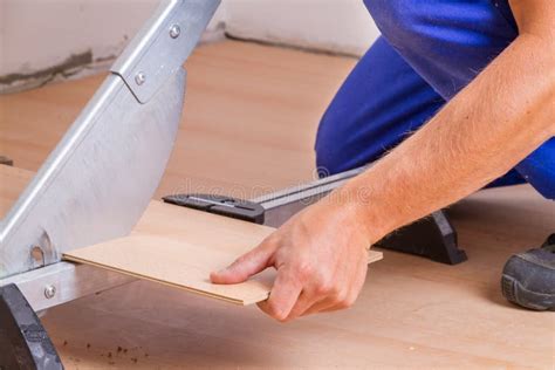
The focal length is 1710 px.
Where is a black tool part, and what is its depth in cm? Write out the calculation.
Position in the image: (402, 239)
Edge pixels: (165, 197), (465, 253)
Apparent span = √((465 − 165)² + (253 − 197)²) = 305 px
True span ≈ 30.2 cm
Depth = focal length × true span / apparent span = 1710 × 30.2 / 305 = 169.3 cm
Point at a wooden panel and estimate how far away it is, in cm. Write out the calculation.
Position in the image: (185, 252)
Edge pixels: (68, 252), (379, 259)
Apparent span = √((379 − 68)² + (259 − 252)²) = 311 px
True span ≈ 25.9 cm
Depth = focal length × true span / apparent span = 1710 × 25.9 / 311 = 142.4 cm
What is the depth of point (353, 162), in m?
1.828
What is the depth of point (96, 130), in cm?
139.4
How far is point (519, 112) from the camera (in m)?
1.298
